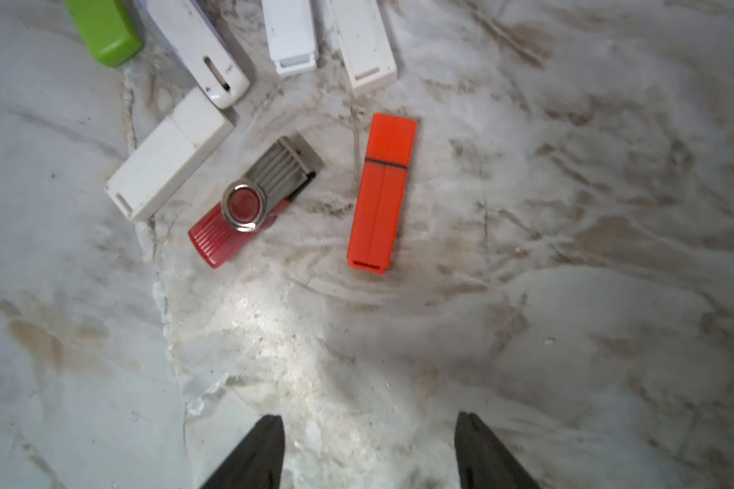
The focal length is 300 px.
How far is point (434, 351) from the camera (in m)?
0.120
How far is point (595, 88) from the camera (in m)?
0.110
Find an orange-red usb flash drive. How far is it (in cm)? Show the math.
Location: (381, 185)
Opposite edges: (359, 189), (402, 198)
Size in pixels = √((402 − 359)² + (198 − 189)²) = 44 px
Actual size ≈ 1.6 cm
Depth = focal length × actual size / size in pixels = 300 × 1.6 / 44 = 10.9 cm
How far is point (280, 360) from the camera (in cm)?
12.6
